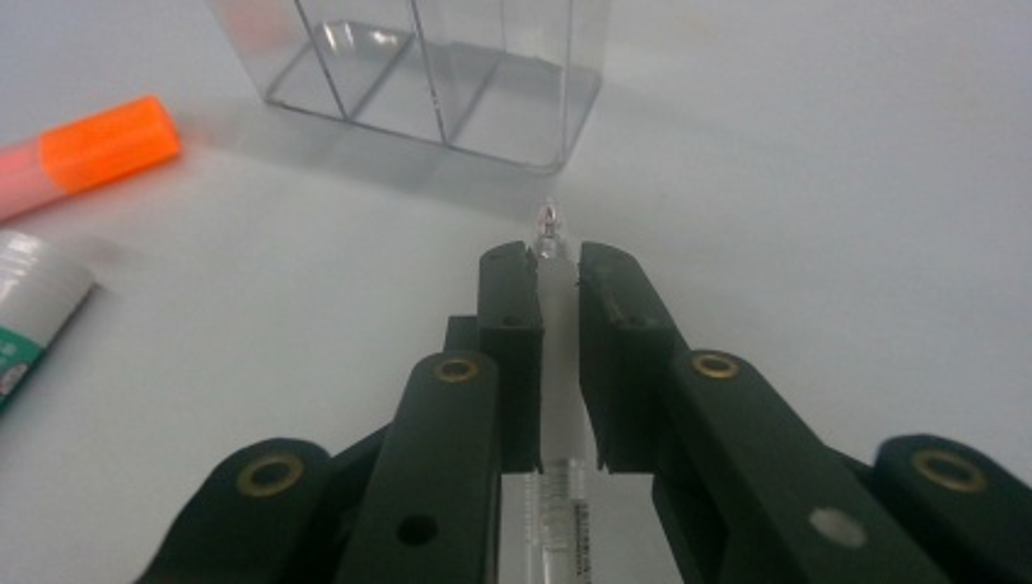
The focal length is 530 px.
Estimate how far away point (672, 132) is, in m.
0.193
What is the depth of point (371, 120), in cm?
19.6
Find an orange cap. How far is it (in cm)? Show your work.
Position in the image: (120, 139)
Edges: (97, 116), (119, 175)
Size in the image = sqrt((119 - 97)^2 + (175 - 116)^2) = 63 px
True size: about 2.2 cm
Depth = focal length * true size / size in the image = 530 * 2.2 / 63 = 18.5 cm
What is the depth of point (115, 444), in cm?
14.1
